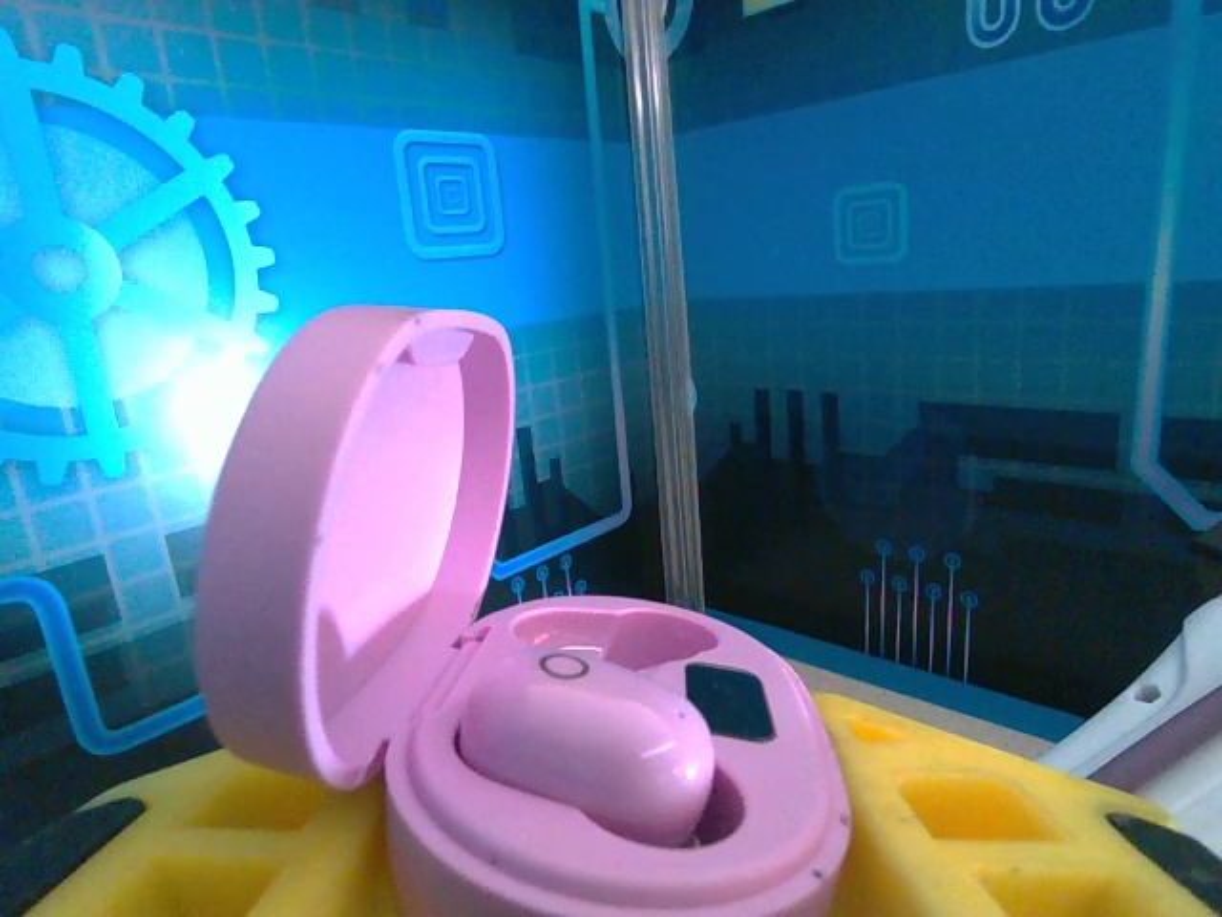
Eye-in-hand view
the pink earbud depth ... 6 centimetres.
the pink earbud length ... 2 centimetres.
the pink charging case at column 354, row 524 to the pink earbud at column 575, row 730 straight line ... 3 centimetres.
